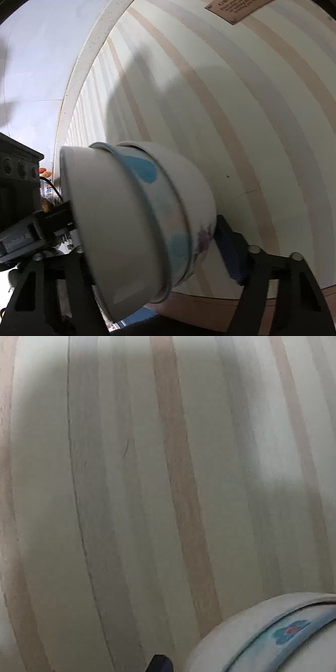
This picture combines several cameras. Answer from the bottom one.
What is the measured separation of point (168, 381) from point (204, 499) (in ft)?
0.21

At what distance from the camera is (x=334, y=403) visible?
19.2cm

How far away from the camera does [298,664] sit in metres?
0.06

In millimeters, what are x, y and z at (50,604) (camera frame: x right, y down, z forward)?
(-50, 38, 119)

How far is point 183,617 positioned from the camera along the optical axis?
13.4 cm

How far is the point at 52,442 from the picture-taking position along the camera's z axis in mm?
132

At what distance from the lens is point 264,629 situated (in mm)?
79

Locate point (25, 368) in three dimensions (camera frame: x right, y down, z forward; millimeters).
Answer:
(-73, -70, 133)

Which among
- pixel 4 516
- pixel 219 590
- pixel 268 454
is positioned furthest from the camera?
pixel 268 454

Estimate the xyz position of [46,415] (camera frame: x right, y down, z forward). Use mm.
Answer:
(-57, -42, 133)

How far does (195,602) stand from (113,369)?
0.12 m

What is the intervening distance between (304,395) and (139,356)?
0.11 m

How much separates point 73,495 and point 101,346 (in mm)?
81

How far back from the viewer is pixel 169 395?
6.01 inches

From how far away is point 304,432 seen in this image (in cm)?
17.6

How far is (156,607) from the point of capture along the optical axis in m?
0.13

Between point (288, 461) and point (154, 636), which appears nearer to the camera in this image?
point (154, 636)

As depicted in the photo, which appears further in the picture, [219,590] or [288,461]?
[288,461]

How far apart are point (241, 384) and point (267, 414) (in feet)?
0.08

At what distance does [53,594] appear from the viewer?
0.394 ft

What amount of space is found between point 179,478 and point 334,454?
0.360ft

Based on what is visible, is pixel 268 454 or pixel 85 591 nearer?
pixel 85 591

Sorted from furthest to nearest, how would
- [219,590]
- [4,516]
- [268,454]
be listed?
[268,454]
[219,590]
[4,516]
